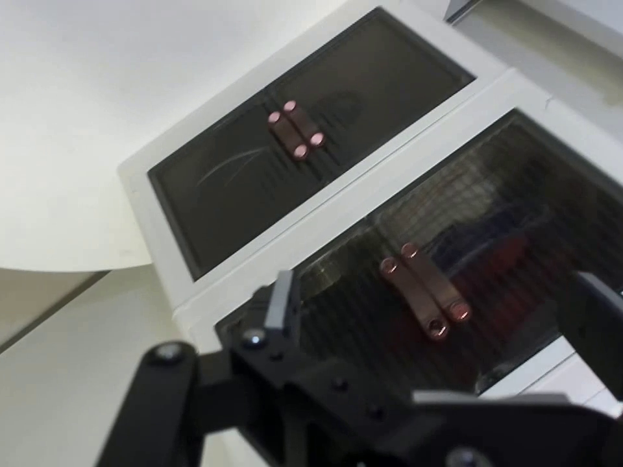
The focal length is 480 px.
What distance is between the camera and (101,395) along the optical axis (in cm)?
82.7

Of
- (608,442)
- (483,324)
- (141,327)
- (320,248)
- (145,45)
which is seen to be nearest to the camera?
(608,442)

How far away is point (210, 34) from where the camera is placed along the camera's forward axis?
606 mm

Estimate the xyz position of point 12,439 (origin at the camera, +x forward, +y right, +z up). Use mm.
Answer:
(854, -516, -357)

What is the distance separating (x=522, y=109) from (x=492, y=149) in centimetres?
5.2

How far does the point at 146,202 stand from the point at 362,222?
0.28m

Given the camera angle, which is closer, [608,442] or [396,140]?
[608,442]

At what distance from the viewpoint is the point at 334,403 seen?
0.284 feet

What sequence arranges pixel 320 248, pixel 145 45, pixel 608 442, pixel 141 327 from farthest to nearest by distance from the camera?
pixel 141 327
pixel 145 45
pixel 320 248
pixel 608 442

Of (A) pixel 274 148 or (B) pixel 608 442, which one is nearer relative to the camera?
(B) pixel 608 442

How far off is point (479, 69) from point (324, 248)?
26.2 cm

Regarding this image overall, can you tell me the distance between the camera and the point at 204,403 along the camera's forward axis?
0.11 m

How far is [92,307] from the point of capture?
92.8 centimetres

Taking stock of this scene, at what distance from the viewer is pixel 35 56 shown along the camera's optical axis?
1.735 ft

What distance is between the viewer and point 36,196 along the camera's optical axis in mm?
604

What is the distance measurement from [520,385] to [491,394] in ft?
0.07

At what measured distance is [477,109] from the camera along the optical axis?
1.603 ft

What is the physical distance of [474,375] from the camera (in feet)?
1.25

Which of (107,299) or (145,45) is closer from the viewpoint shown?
(145,45)

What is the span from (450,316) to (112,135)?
473 millimetres

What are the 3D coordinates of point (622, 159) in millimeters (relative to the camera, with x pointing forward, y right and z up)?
(408, 276, 65)

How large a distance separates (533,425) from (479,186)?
39.4 centimetres

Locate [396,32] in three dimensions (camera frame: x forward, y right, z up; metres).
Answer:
(0.592, 0.106, 0.252)
